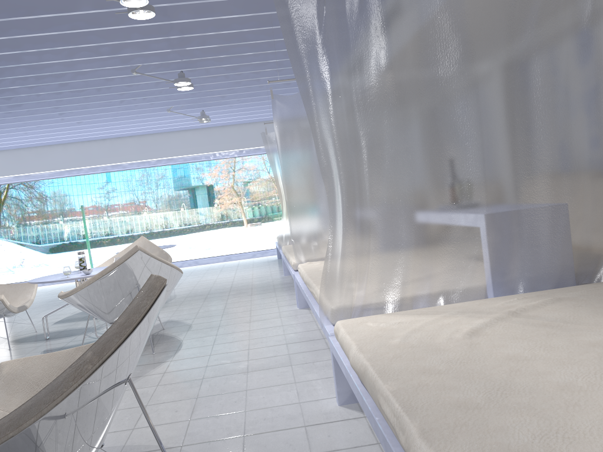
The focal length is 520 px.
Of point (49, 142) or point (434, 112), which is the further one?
point (49, 142)

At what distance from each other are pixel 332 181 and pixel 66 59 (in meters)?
3.53

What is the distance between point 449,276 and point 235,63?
3.96 m

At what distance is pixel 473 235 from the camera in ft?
7.77

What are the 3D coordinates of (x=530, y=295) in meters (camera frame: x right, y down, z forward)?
(0.96, 0.29, 2.18)

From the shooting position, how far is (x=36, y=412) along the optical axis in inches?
45.2

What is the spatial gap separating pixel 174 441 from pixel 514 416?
1498 millimetres

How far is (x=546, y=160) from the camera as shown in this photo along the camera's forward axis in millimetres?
2400

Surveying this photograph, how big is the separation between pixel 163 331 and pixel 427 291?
261cm

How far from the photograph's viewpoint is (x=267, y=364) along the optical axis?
119 inches

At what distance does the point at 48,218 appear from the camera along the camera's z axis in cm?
1089

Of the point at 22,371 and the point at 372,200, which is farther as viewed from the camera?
the point at 372,200

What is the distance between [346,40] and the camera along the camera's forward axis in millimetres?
2319

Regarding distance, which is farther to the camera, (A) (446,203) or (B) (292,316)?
(B) (292,316)

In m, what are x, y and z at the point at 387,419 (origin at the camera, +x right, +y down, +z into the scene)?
(0.22, 0.49, 1.32)

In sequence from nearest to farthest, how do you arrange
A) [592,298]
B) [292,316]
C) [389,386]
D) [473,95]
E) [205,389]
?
[389,386] < [592,298] < [473,95] < [205,389] < [292,316]

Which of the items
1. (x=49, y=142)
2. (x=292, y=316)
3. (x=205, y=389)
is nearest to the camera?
(x=205, y=389)

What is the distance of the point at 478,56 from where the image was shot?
7.60 ft

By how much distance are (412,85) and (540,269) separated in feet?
3.40

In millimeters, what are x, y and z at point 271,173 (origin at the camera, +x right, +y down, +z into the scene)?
(-654, -1136, 11260)

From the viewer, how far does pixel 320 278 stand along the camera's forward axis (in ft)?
11.3

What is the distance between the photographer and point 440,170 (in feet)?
7.81

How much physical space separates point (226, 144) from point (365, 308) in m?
7.44
